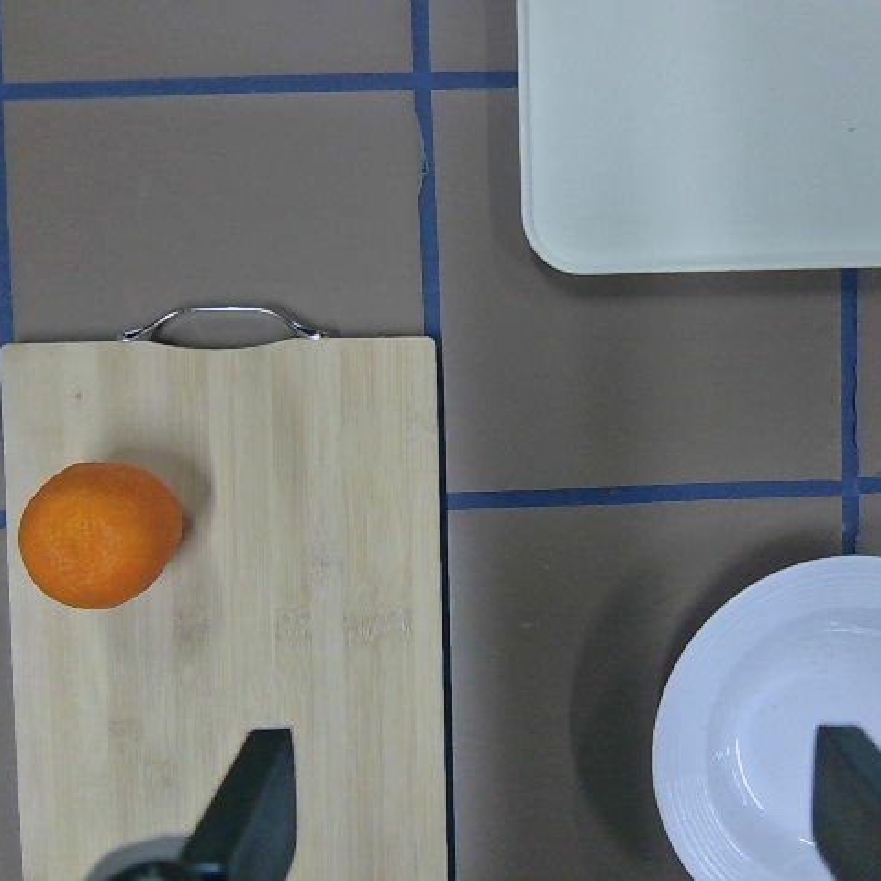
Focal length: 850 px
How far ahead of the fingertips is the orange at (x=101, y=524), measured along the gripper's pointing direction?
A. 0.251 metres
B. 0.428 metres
A
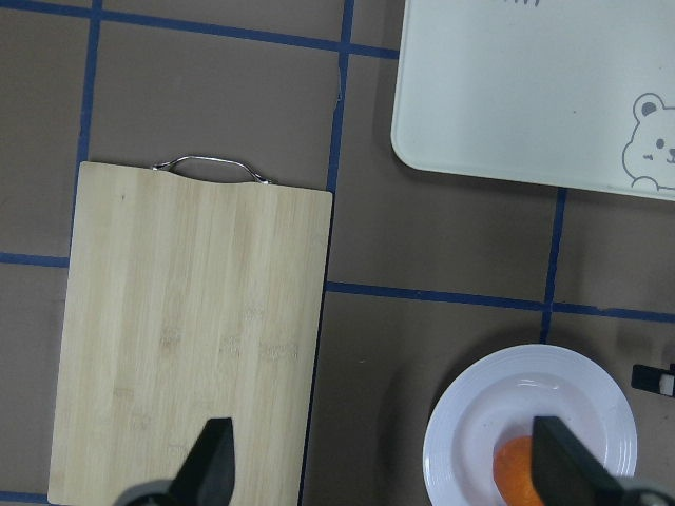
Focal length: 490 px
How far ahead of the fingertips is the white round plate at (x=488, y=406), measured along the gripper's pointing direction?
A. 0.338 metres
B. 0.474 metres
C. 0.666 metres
A
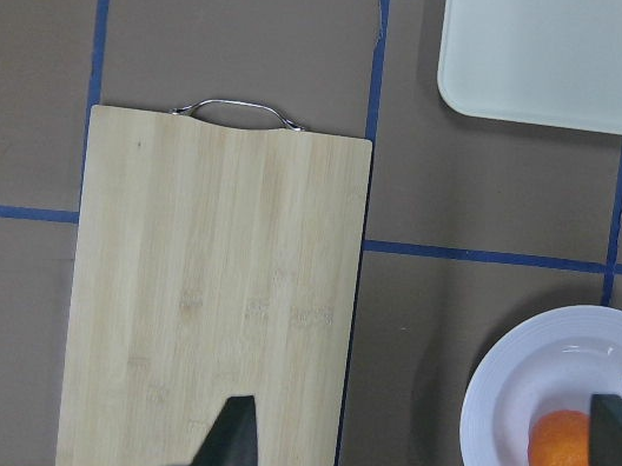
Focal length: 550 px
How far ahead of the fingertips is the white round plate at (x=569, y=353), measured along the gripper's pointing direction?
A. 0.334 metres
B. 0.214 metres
A
